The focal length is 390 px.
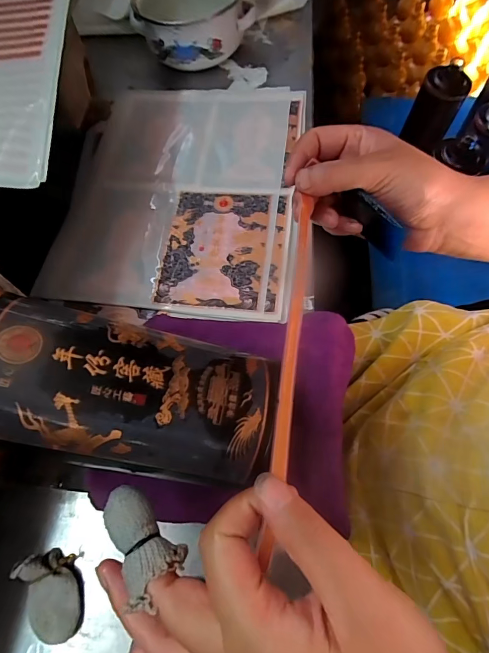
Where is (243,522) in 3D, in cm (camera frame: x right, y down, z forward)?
(-0.1, 8.8, 17.5)

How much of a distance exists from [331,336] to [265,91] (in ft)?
1.135

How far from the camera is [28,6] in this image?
34.1 centimetres

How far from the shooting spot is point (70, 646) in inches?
9.88

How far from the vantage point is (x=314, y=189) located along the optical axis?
26.6 centimetres

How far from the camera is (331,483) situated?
250 mm

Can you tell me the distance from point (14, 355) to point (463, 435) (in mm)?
300

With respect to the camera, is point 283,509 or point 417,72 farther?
point 417,72

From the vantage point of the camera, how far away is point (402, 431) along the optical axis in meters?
0.331

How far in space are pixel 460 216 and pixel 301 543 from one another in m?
0.234

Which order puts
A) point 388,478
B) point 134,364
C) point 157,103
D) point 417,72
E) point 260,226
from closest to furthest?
point 134,364
point 388,478
point 260,226
point 157,103
point 417,72

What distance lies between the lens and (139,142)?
0.446m

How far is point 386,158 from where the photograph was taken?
0.848ft

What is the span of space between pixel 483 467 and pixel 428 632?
15.4 centimetres

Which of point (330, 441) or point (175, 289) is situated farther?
point (175, 289)

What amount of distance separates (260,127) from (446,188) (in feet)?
0.858

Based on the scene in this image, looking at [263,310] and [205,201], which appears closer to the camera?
[263,310]

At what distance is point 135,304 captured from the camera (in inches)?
13.91

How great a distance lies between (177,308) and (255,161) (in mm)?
194

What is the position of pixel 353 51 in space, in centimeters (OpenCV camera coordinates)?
(29.8, -75.1, 106.9)

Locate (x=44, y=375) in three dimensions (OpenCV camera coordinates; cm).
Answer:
(-9.1, 2.2, 17.8)

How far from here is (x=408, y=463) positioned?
1.005 feet

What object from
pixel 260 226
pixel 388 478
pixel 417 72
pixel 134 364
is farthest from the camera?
pixel 417 72
